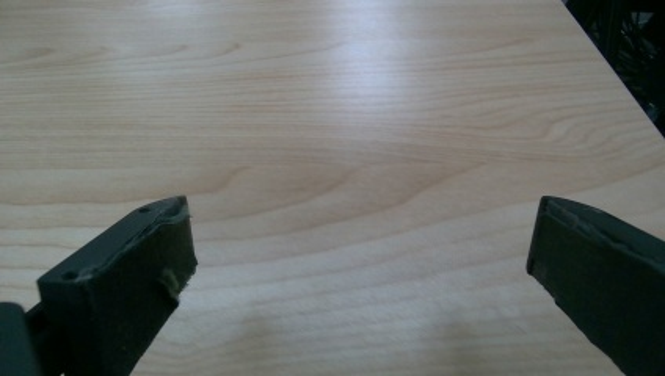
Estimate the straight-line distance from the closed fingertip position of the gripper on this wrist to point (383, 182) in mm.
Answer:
41

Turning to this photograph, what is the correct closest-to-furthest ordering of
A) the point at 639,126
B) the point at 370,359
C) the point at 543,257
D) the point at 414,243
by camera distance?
the point at 543,257 < the point at 370,359 < the point at 414,243 < the point at 639,126

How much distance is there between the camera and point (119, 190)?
150 millimetres

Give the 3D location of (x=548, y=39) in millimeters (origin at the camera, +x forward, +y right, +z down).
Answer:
(207, 132, -90)

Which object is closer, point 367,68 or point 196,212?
point 196,212

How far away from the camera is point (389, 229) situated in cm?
13.7

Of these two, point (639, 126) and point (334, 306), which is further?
point (639, 126)

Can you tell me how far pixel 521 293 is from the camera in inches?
4.80

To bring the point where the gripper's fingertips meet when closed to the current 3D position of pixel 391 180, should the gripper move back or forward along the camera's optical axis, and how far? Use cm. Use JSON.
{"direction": "forward", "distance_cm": 3.8}

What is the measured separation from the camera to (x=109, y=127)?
172 mm

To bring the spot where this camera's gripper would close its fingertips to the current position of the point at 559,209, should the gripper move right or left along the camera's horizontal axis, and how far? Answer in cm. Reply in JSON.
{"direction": "right", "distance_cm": 4.3}

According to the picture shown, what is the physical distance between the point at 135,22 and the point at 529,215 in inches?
10.26

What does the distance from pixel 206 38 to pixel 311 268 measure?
0.550 feet

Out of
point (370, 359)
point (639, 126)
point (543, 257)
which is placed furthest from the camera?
point (639, 126)

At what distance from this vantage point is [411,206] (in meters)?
0.143

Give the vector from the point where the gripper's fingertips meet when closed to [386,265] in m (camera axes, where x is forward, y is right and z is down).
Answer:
(0.016, 0.012, 0.023)

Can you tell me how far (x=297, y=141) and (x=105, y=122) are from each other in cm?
10.1

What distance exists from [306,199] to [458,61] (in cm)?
12.5

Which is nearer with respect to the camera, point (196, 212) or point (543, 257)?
point (543, 257)

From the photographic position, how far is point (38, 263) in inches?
5.18

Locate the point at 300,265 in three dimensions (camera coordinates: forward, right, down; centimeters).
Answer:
(12.9, -1.2, 3.0)

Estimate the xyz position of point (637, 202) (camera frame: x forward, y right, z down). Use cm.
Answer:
(14.2, 12.8, 0.6)

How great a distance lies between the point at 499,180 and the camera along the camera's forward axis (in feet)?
0.490

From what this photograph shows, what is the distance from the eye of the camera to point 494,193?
146 mm

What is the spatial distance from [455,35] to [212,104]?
152 millimetres

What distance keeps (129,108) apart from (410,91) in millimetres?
150

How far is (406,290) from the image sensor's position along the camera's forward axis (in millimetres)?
123
